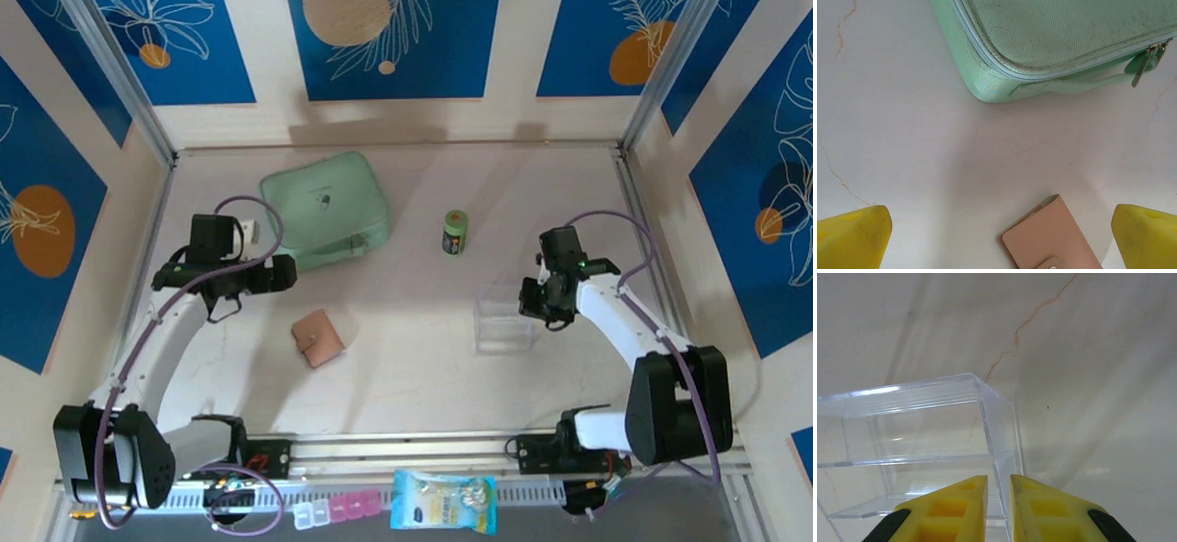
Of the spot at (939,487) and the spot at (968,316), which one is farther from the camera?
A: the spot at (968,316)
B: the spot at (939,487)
B
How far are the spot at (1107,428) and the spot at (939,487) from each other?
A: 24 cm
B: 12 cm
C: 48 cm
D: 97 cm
B
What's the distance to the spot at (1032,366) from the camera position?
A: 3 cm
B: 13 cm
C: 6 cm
B
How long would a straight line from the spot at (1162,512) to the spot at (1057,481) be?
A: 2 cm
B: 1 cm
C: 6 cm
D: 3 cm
C
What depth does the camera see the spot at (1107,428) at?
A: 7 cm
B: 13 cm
B
